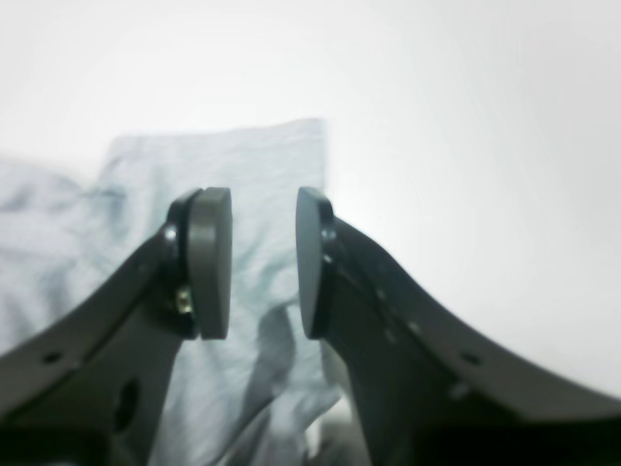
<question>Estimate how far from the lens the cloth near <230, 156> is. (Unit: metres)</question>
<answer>Around 0.246 m.</answer>
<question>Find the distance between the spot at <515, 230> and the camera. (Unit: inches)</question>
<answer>8.6 in.</answer>
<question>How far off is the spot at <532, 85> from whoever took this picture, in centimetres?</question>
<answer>Approximately 24.7 cm.</answer>
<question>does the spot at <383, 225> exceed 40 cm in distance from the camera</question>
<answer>no</answer>
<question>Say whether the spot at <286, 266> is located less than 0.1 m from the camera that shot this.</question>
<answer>no</answer>
